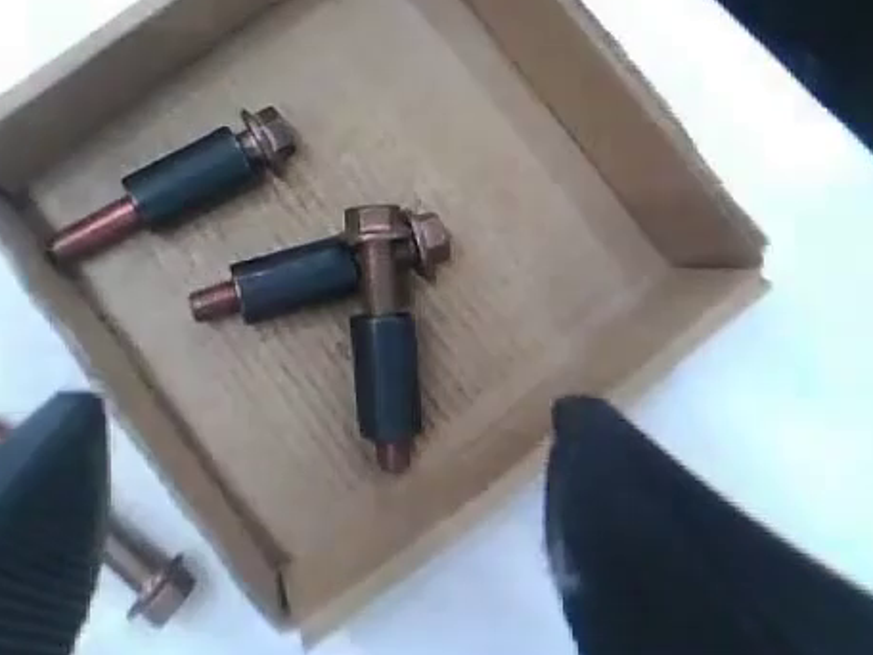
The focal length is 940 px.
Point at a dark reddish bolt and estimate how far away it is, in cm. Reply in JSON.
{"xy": [115, 221], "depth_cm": 26.8}
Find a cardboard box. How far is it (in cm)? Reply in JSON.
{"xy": [443, 77], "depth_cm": 29.2}
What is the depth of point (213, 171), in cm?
26.8
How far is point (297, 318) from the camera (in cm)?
27.7
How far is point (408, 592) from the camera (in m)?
0.270
